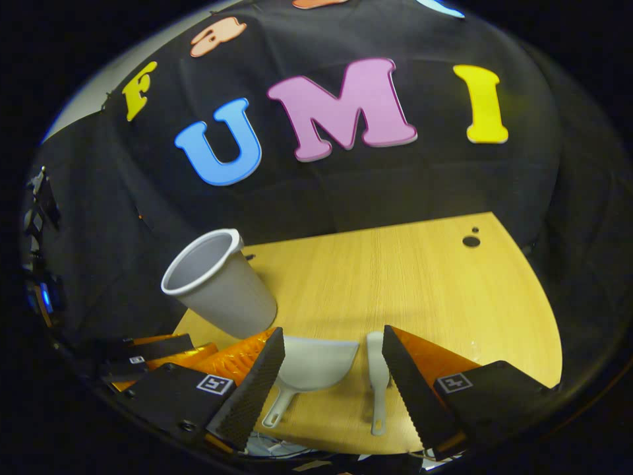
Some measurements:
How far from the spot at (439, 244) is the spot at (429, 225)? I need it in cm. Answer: Close to 11.7 cm.
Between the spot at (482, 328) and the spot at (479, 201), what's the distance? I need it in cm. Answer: Approximately 50.4 cm.
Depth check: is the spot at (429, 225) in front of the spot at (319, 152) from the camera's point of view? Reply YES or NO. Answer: NO
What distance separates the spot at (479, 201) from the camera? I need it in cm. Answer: It's about 56.7 cm away.
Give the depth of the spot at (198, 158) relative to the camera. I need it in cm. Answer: 60.8 cm.
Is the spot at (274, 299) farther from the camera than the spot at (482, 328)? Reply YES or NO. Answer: YES
